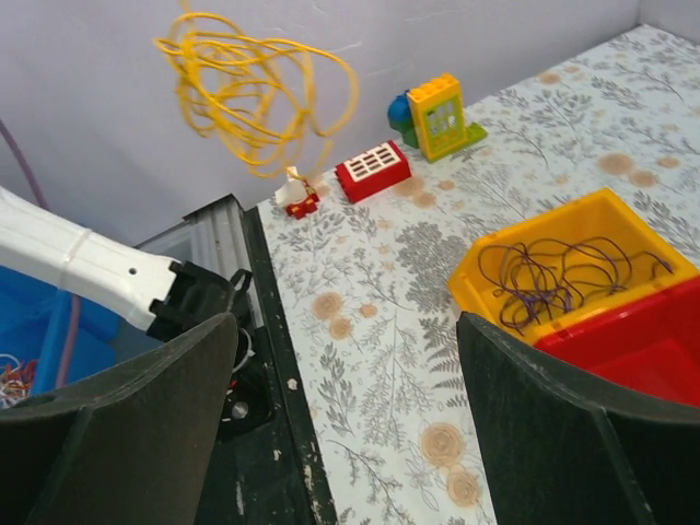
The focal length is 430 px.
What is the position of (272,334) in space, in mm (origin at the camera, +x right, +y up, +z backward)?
(-98, -85, -545)

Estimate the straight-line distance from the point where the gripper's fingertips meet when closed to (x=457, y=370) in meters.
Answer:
0.321

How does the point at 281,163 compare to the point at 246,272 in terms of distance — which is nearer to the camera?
the point at 246,272

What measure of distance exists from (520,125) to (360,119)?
0.257 m

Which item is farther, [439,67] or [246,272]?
[439,67]

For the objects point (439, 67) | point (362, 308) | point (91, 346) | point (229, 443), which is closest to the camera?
point (229, 443)

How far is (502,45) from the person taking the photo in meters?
0.701

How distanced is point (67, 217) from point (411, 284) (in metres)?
0.567

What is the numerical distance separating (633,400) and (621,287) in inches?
15.77

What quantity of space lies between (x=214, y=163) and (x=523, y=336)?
53.3cm

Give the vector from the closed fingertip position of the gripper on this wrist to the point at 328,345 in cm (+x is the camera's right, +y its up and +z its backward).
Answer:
(-2.4, -7.2, -35.4)

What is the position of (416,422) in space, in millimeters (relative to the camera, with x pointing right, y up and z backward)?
(64, -151, -418)

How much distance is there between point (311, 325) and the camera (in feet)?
1.734

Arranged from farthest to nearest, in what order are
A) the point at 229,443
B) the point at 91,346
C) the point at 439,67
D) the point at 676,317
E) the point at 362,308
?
the point at 439,67 > the point at 91,346 > the point at 362,308 > the point at 229,443 > the point at 676,317

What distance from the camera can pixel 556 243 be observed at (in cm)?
44.1

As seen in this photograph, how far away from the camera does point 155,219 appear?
0.737 metres

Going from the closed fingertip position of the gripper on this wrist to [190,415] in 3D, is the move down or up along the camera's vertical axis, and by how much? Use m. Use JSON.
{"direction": "down", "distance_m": 0.018}

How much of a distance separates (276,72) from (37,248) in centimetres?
41.7

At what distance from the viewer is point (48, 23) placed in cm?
51.7

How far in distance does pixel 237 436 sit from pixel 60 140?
48.9 cm

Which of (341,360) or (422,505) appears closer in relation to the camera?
(422,505)

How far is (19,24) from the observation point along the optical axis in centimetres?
51.0

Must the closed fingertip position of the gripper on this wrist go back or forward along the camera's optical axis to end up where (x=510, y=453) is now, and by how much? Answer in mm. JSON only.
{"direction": "back", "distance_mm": 48}

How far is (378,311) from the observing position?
511 mm

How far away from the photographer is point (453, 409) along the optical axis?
0.415m

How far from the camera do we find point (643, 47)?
2.164 feet

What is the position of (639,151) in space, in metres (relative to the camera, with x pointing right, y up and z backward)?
(0.366, 0.147, -0.538)
